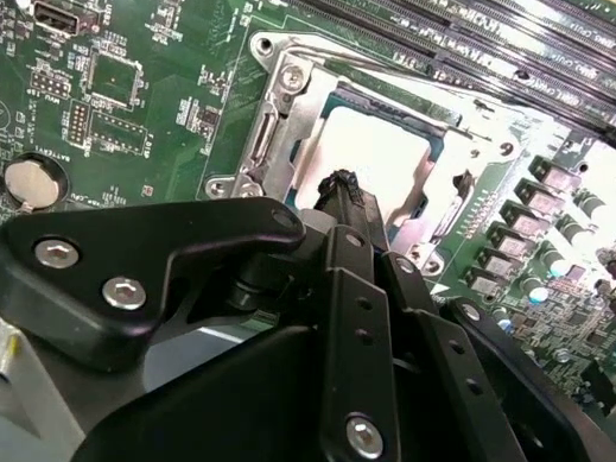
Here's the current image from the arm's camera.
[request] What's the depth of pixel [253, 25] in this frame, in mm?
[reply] 156 mm
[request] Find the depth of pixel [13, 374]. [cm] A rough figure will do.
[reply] 8 cm
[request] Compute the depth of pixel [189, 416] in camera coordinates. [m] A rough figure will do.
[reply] 0.06 m
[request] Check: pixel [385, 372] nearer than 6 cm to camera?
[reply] No
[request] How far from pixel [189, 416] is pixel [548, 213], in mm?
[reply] 169 mm
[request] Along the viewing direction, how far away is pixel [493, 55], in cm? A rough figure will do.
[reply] 16 cm
